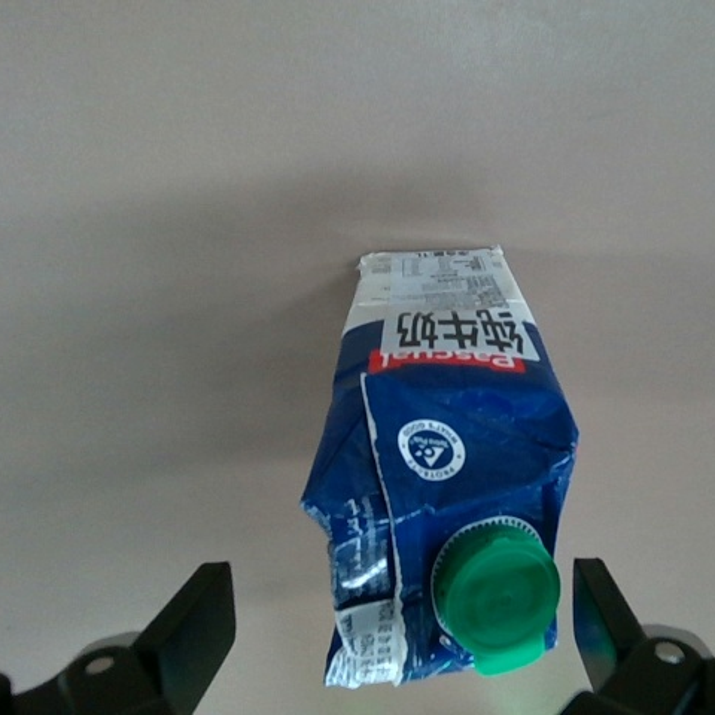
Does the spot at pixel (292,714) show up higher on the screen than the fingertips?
No.
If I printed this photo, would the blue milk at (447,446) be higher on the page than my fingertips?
Yes.
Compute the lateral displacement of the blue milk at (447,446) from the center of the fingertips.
Laterally, the blue milk at (447,446) lies away from the gripper tips by 0.5 in to the right.
